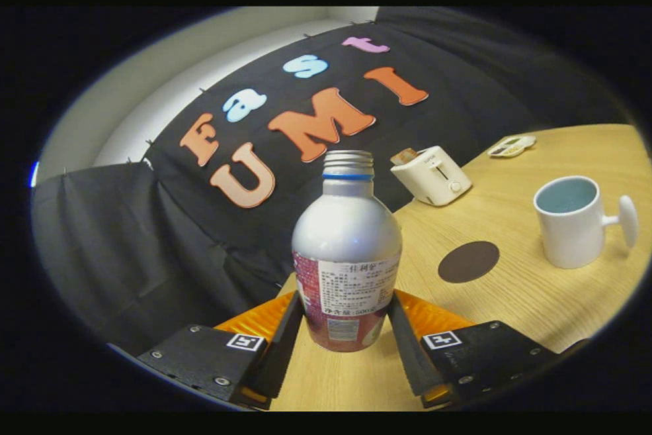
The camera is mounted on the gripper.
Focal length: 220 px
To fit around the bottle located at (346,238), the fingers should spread 5.5cm.
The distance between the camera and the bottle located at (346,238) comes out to 9.7cm.
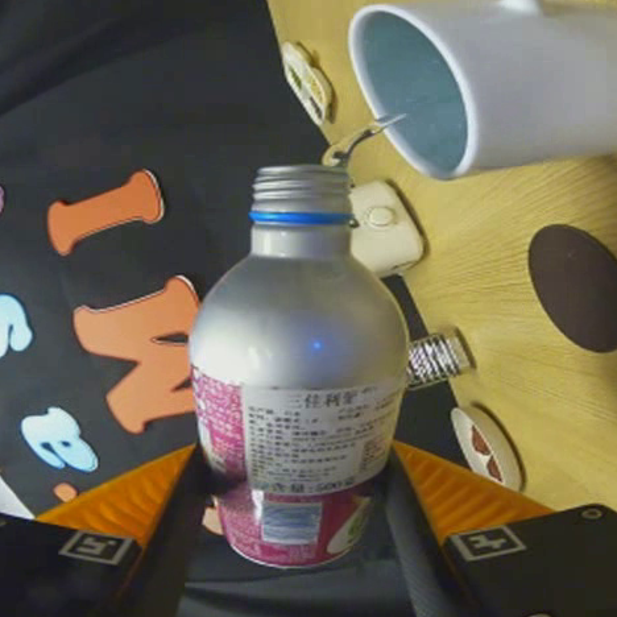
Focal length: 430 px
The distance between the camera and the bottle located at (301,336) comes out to 9.7cm.
